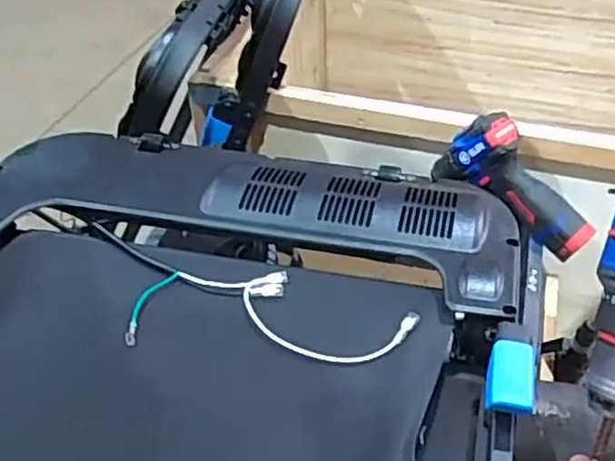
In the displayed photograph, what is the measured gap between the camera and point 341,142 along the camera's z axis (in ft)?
3.157

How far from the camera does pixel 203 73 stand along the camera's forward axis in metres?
0.962

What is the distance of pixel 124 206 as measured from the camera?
2.018 feet

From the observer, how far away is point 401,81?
59.19 inches

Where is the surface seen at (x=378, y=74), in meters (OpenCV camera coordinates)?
(0.157, -0.345, 1.506)

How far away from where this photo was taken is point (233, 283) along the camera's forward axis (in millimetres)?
566

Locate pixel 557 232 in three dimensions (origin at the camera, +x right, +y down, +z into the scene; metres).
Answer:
(0.295, 0.003, 0.782)

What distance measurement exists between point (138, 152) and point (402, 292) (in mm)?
295

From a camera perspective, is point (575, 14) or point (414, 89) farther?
point (414, 89)

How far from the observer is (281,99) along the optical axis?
0.924 metres

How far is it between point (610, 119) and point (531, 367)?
1.123 meters

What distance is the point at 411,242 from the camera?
564mm

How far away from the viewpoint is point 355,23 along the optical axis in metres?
1.448

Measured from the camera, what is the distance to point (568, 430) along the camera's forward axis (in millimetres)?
493

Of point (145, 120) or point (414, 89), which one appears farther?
point (414, 89)

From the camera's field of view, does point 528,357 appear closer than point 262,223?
Yes

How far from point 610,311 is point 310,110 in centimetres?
63.5

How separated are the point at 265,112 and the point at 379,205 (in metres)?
0.412

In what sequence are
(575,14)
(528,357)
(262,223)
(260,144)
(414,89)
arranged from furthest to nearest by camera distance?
(414,89) > (575,14) > (260,144) > (262,223) > (528,357)

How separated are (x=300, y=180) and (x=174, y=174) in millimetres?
119

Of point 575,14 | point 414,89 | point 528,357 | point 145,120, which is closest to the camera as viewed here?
point 528,357

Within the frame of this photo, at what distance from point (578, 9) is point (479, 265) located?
96.8cm

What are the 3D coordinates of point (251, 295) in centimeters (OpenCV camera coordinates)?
(-4.4, 5.1, 55.6)
